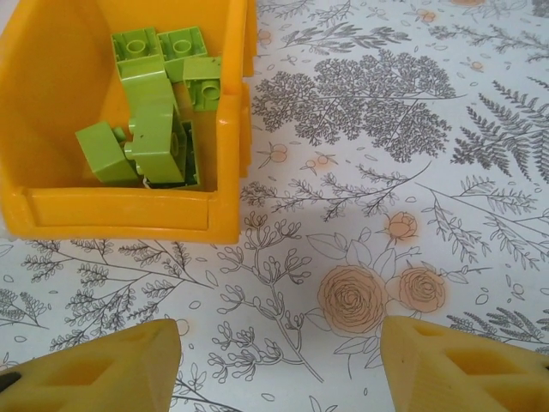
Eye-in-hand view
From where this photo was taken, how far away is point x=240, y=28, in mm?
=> It's roughly 174 millimeters from the lens.
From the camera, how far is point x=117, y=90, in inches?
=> It's 10 inches away.
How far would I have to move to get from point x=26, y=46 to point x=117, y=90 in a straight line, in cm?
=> Looks like 8 centimeters.
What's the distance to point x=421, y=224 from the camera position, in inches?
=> About 8 inches.
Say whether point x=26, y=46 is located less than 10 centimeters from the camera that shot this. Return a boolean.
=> False
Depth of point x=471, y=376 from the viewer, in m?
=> About 0.06 meters.
